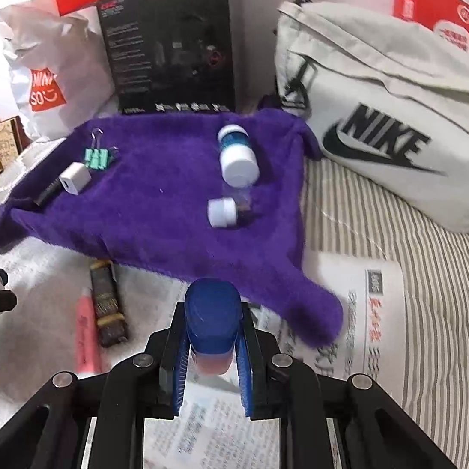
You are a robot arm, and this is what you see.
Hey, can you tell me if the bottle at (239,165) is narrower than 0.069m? Yes.
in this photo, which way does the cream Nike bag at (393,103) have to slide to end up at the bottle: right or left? Left.
